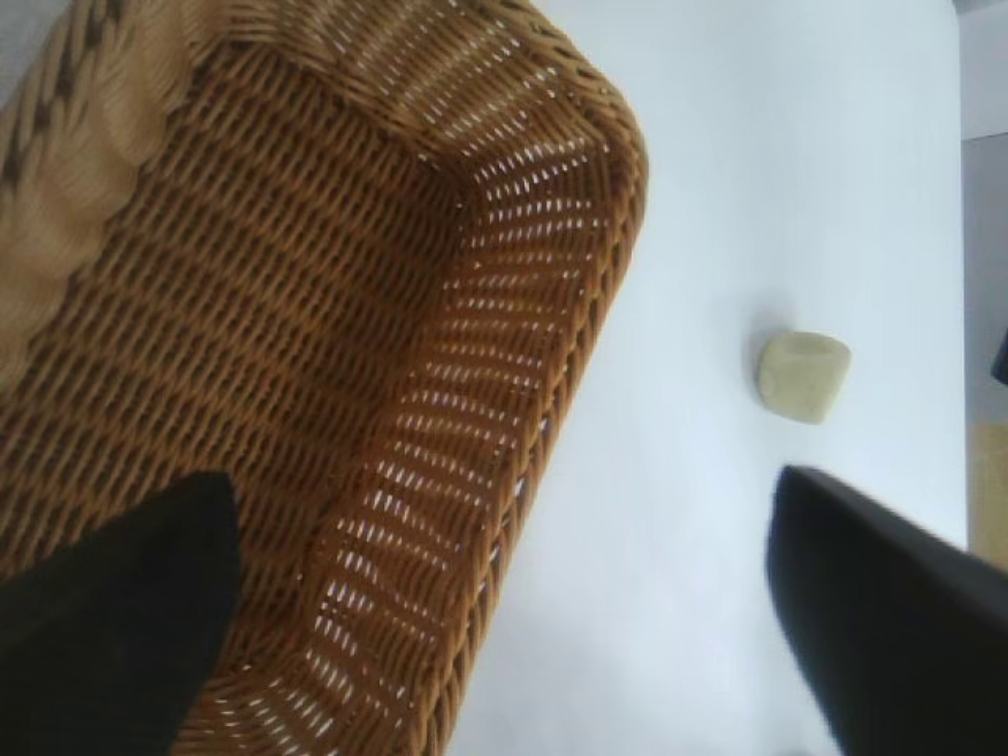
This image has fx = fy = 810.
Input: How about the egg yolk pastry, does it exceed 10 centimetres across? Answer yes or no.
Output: No
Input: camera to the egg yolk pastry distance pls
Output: Around 51.2 centimetres
